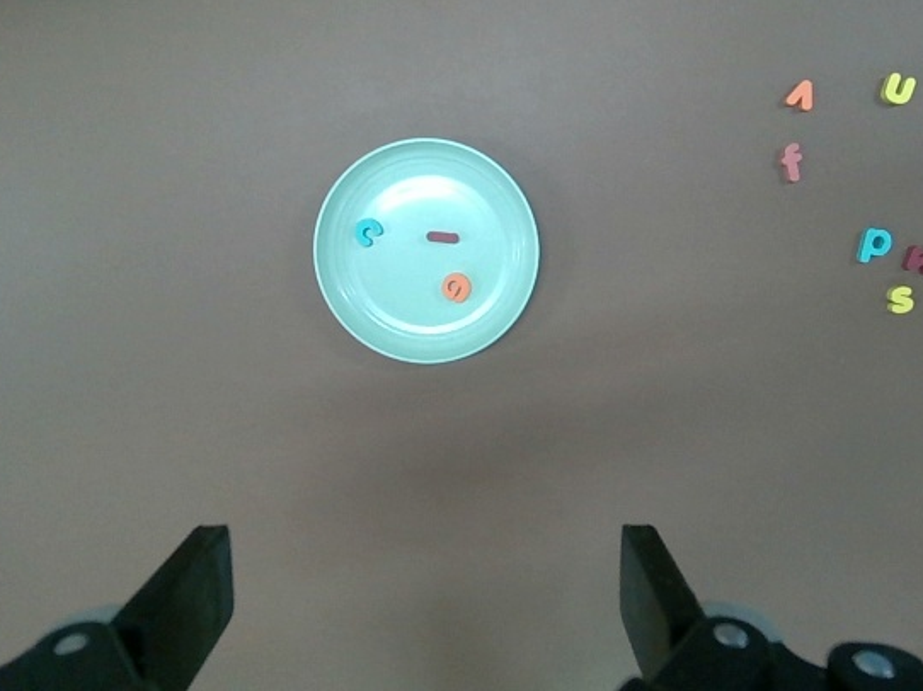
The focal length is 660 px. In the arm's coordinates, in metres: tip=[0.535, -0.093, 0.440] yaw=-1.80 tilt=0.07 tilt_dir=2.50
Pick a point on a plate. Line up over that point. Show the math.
Plate: pixel (424, 235)
Spot straight below the gripper: (473, 283)
Error right in the image ≈ -0.043 m
Error up in the image ≈ 0.043 m
Image right, in the arm's axes = (cos(yaw), sin(yaw)) = (cos(-1.80), sin(-1.80)) = (-0.227, -0.974)
Image up, in the arm's axes = (-sin(yaw), cos(yaw)) = (0.974, -0.227)
Move = error right * image right + error up * image up = -0.043 * (-0.227, -0.974) + 0.043 * (0.974, -0.227) = (0.052, 0.032) m
New position = tip + move = (0.535, -0.093) + (0.052, 0.032) = (0.587, -0.061) m
Length of the move = sqrt(0.052^2 + 0.032^2) = 0.061 m
Already lined up (within 0.02 m)? 0.061 >= 0.02, so no
